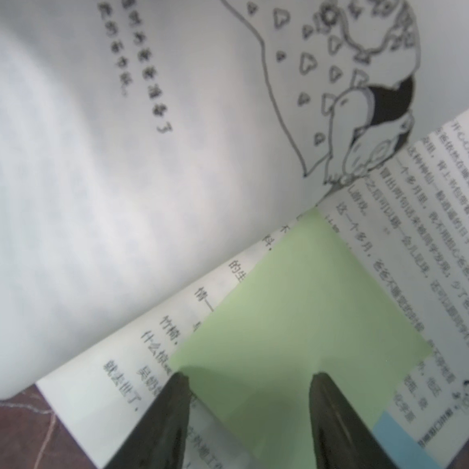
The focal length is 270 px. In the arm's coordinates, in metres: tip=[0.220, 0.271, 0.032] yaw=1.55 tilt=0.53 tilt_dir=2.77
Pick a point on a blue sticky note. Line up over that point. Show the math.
Blue sticky note: pixel (408, 455)
Where the gripper would land: (248, 379)
Offset right in the picture ≈ 0.065 m
Offset up in the picture ≈ -0.033 m
Picture right, in the arm's axes = (cos(yaw), sin(yaw)) = (cos(1.55), sin(1.55)) = (0.021, 1.000)
Picture up, in the arm's axes = (-sin(yaw), cos(yaw)) = (-1.000, 0.021)
Move = offset right * picture right + offset up * picture up = 0.065 * (0.021, 1.000) + (-0.033) * (-1.000, 0.021) = (0.034, 0.064) m
Goal = tip + move = (0.220, 0.271) + (0.034, 0.064) = (0.254, 0.335) m
Distance to move = sqrt(0.034^2 + 0.064^2) = 0.072 m
Already lined up (within 0.02 m)? 0.072 >= 0.02, so no
